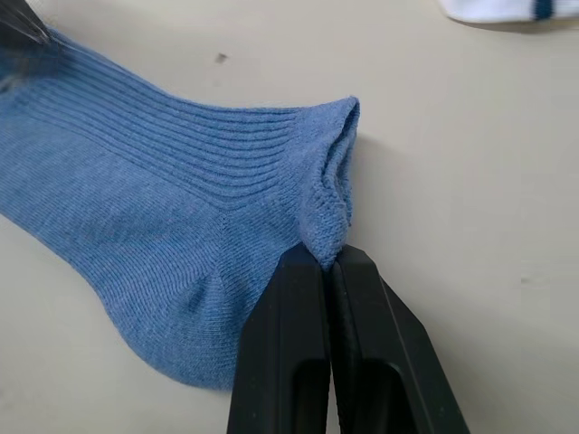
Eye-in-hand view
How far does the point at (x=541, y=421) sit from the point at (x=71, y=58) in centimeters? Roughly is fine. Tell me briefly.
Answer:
21 centimetres
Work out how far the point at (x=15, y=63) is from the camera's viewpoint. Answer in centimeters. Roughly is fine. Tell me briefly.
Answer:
Its depth is about 16 centimetres.
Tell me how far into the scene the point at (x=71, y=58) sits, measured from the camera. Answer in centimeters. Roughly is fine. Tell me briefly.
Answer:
Around 16 centimetres.
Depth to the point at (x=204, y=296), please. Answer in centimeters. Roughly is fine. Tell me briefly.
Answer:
The camera is 10 centimetres from the point at (x=204, y=296).
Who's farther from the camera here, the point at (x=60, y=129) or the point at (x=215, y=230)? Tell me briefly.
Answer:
That's the point at (x=60, y=129).
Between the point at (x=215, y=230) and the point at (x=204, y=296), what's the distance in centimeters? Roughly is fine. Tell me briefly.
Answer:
They're about 2 centimetres apart.
